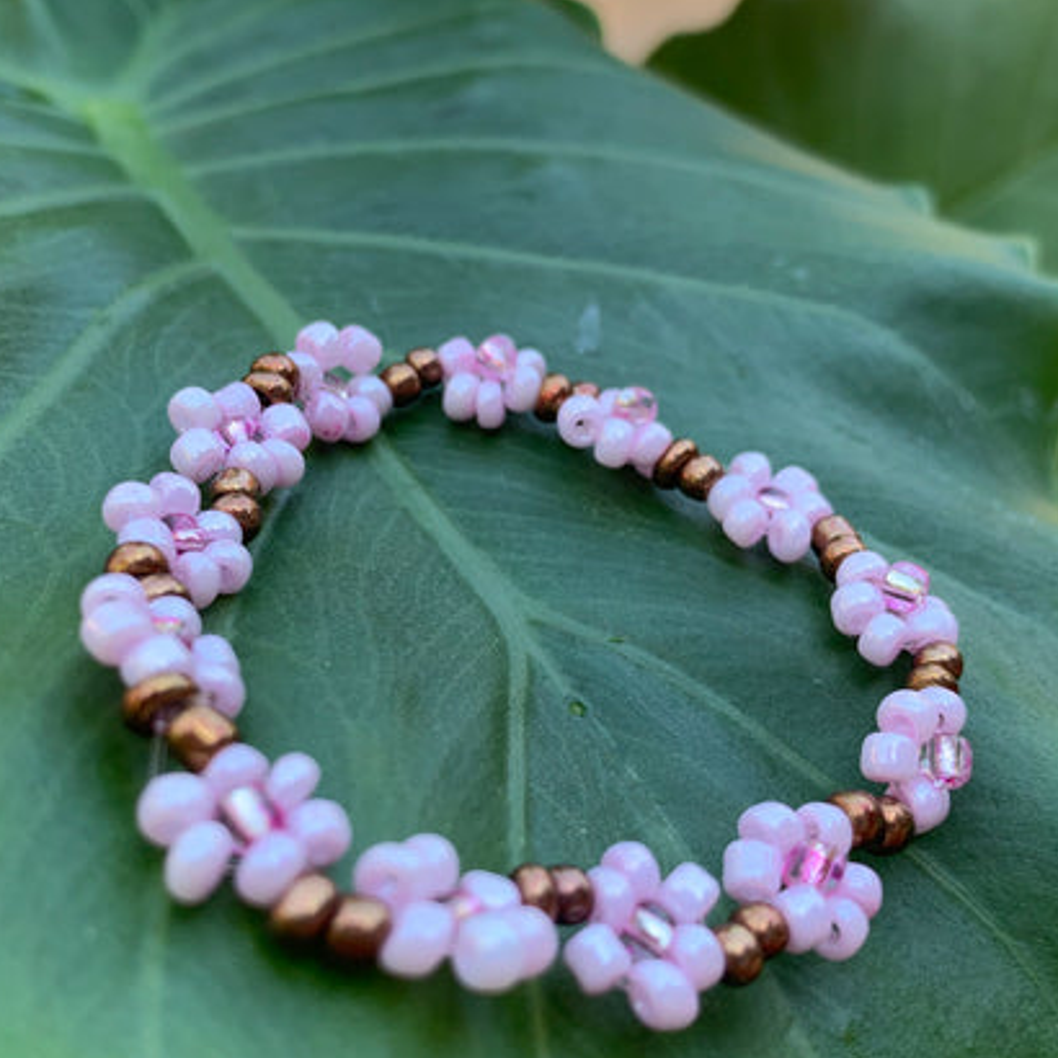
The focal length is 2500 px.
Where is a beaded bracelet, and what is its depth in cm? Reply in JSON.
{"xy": [429, 873], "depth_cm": 15.8}
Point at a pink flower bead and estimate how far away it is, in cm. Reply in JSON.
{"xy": [241, 824], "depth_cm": 15.8}
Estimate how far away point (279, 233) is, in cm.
21.7
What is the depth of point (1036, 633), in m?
0.194
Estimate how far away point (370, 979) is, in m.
0.157
